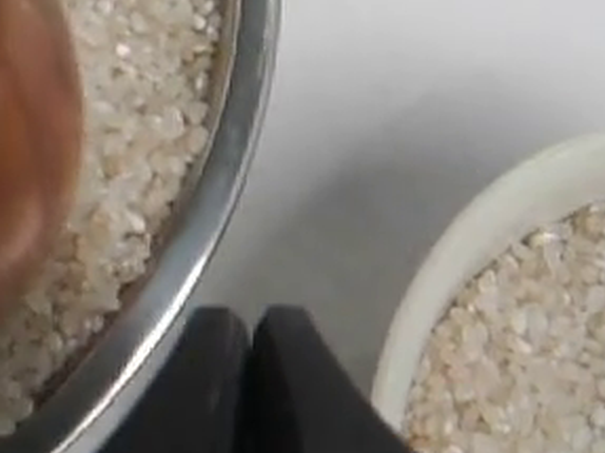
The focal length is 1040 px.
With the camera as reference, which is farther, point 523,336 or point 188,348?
point 523,336

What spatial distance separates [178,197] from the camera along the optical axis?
0.569 ft

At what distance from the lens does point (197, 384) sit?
0.328ft

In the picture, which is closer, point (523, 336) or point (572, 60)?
point (523, 336)

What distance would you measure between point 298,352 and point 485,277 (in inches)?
3.10

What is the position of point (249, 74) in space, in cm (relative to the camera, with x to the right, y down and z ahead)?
(-0.9, -2.7, 18.0)

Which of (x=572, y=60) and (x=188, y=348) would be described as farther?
(x=572, y=60)

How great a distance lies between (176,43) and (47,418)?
68 millimetres

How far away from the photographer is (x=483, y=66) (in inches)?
9.07

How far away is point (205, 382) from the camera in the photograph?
0.330ft

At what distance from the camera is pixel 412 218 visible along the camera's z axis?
8.63 inches

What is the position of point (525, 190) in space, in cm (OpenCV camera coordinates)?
(3.6, -0.6, 17.1)

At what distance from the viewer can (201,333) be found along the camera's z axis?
0.113 meters

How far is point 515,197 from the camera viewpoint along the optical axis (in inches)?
6.66

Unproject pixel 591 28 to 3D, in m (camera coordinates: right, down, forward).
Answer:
(0.065, -0.045, 0.239)

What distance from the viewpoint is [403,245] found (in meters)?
0.218

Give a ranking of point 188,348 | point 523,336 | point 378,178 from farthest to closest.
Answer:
point 378,178 → point 523,336 → point 188,348

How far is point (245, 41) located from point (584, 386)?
3.21 inches

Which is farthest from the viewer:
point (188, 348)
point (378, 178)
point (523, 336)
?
point (378, 178)

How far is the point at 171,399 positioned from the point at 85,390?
6.8 cm

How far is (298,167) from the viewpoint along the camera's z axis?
21.6cm

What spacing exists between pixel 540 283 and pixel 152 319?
6.6cm

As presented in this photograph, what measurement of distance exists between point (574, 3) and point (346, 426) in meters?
0.173
